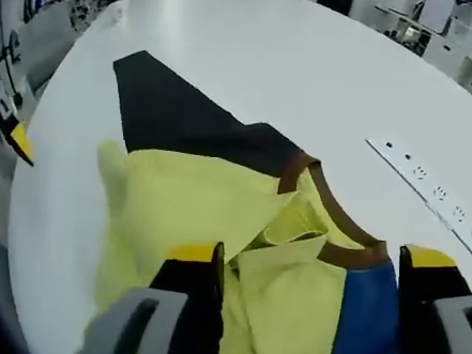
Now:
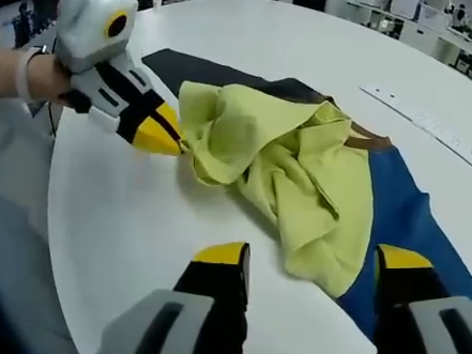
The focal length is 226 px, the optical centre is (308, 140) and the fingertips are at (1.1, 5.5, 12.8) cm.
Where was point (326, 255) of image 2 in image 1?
out of view
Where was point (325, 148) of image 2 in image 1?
[279, 271]
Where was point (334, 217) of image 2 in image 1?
out of view
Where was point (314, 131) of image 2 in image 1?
[262, 254]
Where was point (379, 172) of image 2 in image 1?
[354, 307]
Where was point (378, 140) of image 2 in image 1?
[367, 251]
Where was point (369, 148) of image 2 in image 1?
[350, 264]
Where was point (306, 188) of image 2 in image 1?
[239, 327]
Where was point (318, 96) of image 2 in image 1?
[297, 158]
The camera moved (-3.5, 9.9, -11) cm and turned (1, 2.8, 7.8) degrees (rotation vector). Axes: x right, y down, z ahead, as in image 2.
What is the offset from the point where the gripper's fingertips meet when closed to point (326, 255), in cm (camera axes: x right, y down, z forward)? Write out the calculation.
Same point in image 1: out of view, so can't triangulate
Estimated depth: about 16.6 cm
Right of the camera: about 1.5 cm
Down from the camera: about 9.3 cm
Offset = (right, down, depth) - fingertips = (1.5, 9.3, 16.6) - (1.1, 5.5, 12.8) = (0.4, 3.8, 3.8) cm
Between the fingers? no
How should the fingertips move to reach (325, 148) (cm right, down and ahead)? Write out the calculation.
Same point in image 1: (279, 271)
Lens distortion: too large to triangulate
Estimated depth: about 26.4 cm
Right of the camera = (x - centre x) * depth / focal length = (325 - 308) * 26.4 / 226 = 2.0 cm
Down from the camera = (y - centre y) * depth / focal length = (148 - 140) * 26.4 / 226 = 0.9 cm
Offset = (right, down, depth) - fingertips = (2.0, 0.9, 26.4) - (1.1, 5.5, 12.8) = (0.9, -4.6, 13.6) cm
Between the fingers? no
